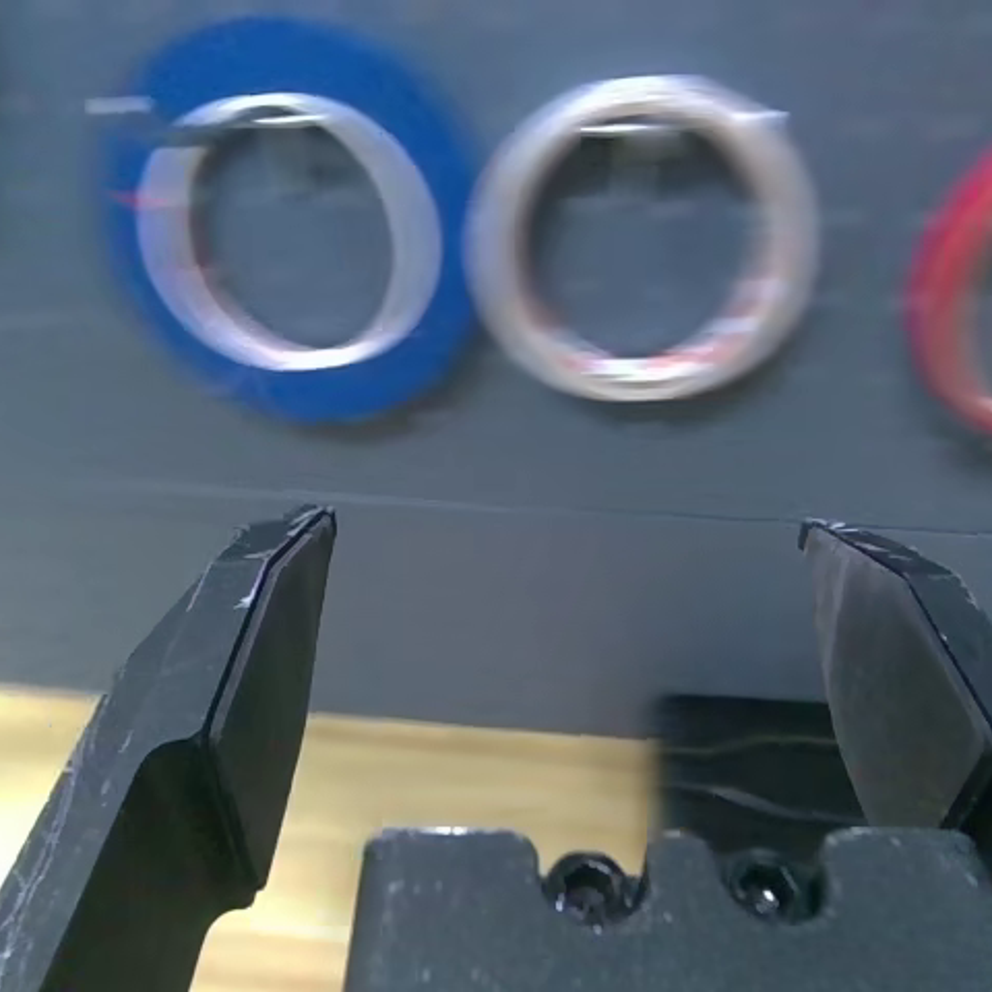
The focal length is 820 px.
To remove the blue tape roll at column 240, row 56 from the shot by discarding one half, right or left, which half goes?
left
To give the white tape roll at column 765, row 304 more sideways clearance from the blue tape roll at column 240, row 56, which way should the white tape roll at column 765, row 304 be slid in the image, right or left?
right
